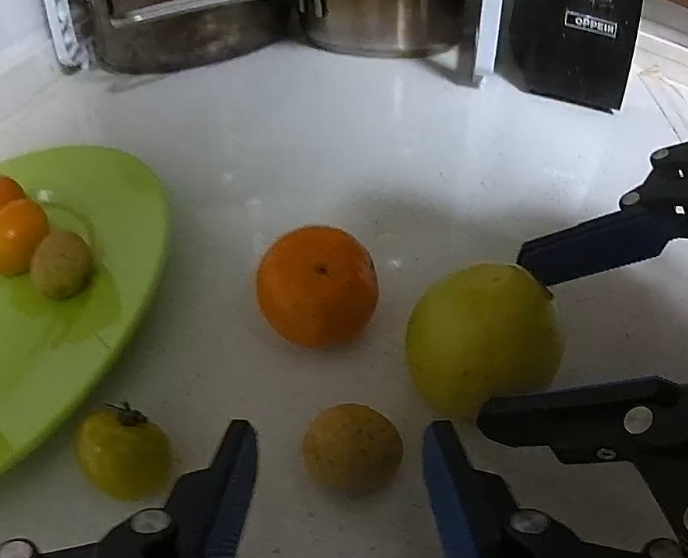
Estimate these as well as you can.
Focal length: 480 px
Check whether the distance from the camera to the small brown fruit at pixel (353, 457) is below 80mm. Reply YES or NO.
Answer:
NO.
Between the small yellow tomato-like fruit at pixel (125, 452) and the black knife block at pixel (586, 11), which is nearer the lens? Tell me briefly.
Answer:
Looks like the small yellow tomato-like fruit.
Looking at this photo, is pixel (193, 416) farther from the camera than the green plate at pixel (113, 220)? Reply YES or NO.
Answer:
NO.
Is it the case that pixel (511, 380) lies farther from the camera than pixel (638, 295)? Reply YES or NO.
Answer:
NO.
